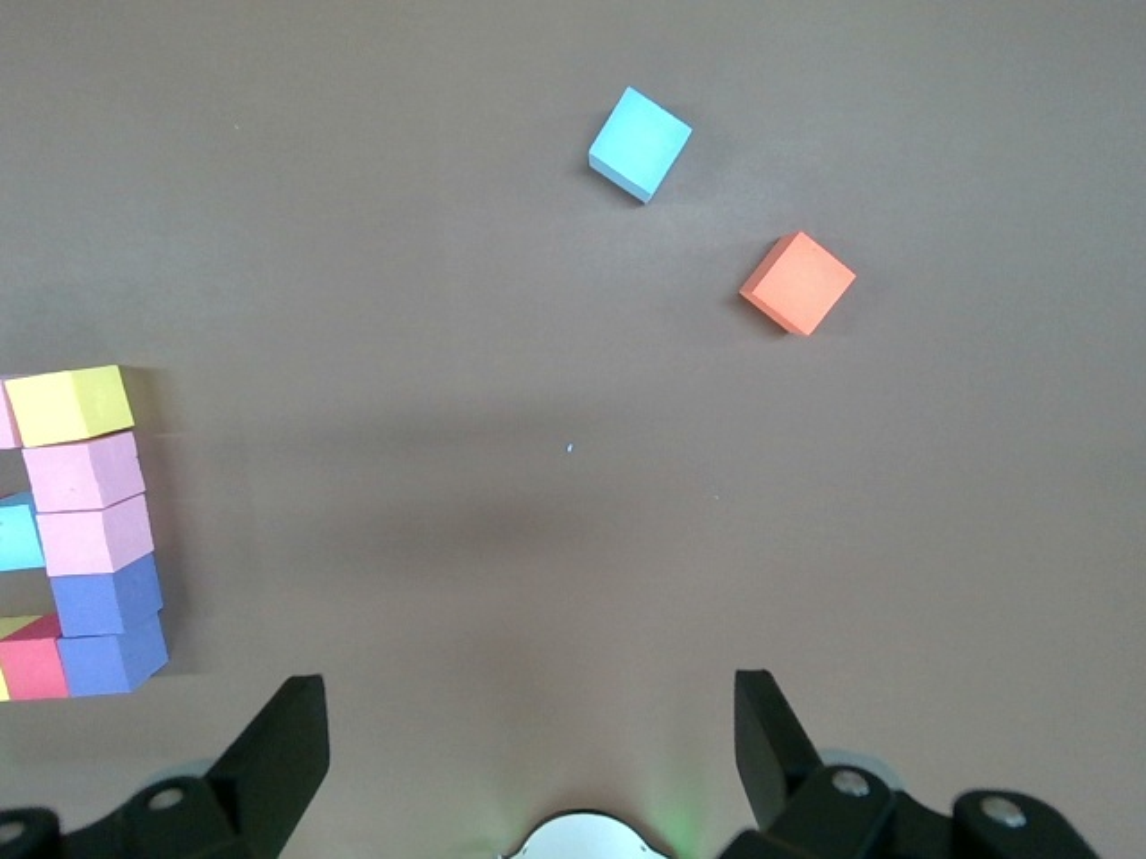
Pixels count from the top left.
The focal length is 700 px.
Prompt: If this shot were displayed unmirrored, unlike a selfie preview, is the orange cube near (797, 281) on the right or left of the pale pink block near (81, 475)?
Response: right

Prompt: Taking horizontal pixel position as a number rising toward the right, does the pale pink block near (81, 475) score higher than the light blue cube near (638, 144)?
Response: no

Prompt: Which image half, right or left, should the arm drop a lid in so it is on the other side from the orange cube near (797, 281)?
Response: left

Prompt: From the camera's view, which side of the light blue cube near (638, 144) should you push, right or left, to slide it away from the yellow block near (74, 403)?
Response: left

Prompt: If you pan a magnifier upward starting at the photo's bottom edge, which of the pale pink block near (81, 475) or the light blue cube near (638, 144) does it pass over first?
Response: the pale pink block

